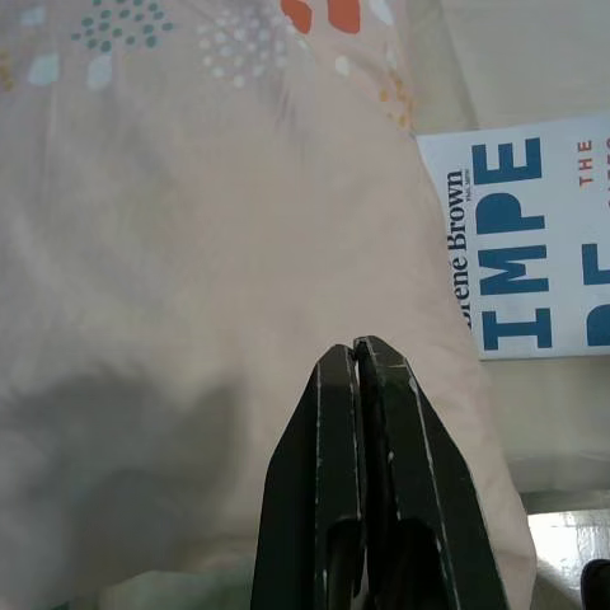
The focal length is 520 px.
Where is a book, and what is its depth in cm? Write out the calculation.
Position in the image: (581, 240)
Opposite edges: (569, 119), (581, 354)
Apparent span = sqrt((581 - 569)**2 + (354 - 119)**2) = 235 px
Physical span ~ 14.6 cm
Distance = focal length * physical span / apparent span = 520 * 14.6 / 235 = 32.3 cm
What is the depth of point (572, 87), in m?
0.386
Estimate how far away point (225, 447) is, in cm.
22.5
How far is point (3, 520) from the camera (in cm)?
24.4
